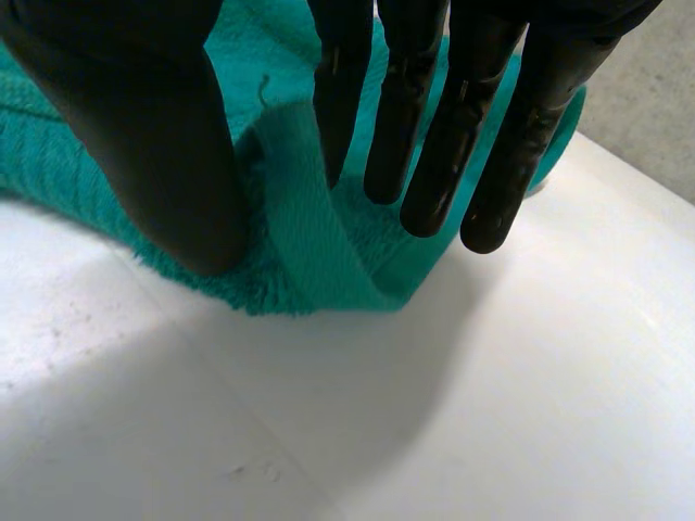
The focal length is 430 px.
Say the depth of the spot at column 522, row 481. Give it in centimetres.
The spot at column 522, row 481 sits about 11.0 cm away.
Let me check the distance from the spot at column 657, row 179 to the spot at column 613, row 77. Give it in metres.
The distance is about 0.125 m.
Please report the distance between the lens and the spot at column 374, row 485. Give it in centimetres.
Roughly 9.5 cm.
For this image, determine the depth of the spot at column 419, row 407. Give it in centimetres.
Looks like 11.6 cm.
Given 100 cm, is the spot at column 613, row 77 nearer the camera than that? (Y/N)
Y
